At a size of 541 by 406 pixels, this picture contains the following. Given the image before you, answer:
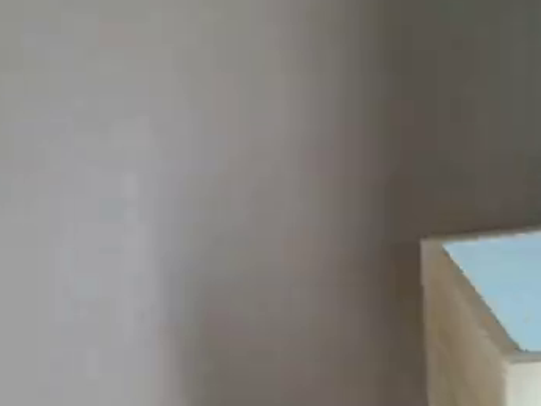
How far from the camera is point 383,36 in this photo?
44.2cm

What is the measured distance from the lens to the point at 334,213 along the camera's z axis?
47.3 cm

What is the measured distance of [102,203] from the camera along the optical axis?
0.48 metres

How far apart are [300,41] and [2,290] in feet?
1.03

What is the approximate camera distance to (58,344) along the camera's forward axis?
0.51m

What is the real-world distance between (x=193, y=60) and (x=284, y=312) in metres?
0.21

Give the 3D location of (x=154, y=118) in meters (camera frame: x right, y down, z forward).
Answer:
(-0.086, -0.062, 0.464)

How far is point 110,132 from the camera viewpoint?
1.535 feet

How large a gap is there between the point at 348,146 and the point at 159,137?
142 mm

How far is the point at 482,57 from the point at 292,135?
0.473ft

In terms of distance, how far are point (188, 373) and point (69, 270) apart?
132mm

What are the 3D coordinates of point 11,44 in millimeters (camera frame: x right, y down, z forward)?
(-187, -113, 457)

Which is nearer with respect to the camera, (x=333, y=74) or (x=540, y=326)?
(x=540, y=326)

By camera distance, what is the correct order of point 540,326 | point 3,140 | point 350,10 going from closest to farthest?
point 540,326 < point 350,10 < point 3,140

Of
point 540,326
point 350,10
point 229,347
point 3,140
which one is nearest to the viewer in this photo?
point 540,326

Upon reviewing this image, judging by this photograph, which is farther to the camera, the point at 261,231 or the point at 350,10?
the point at 261,231

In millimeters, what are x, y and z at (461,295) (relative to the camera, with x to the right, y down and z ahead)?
(114, 55, 357)

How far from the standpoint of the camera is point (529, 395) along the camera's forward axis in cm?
27.6

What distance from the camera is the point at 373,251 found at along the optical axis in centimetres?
47.8

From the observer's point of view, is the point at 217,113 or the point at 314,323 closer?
the point at 217,113

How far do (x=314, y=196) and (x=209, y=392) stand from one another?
7.69 inches

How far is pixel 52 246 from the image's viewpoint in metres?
0.49

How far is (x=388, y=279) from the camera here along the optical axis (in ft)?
1.58
